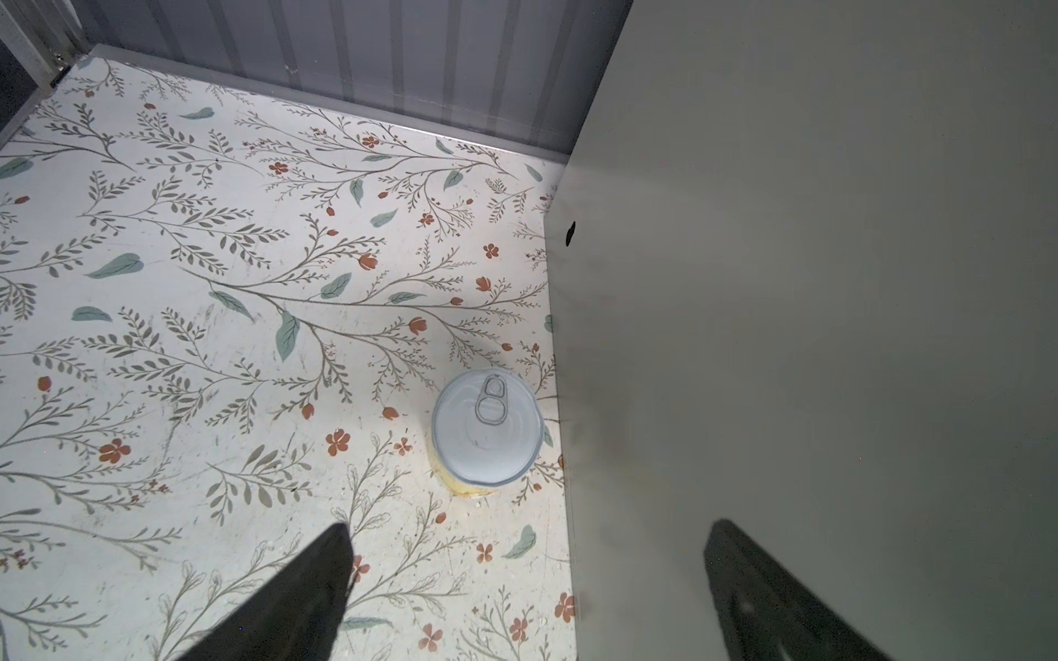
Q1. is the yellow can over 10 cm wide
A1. Nope.

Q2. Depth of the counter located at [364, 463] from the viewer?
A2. The camera is 26.9 cm from the counter.

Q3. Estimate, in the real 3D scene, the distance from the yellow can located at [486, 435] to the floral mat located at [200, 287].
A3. Close to 25.4 cm.

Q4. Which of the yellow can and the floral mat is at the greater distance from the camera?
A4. The floral mat is further.

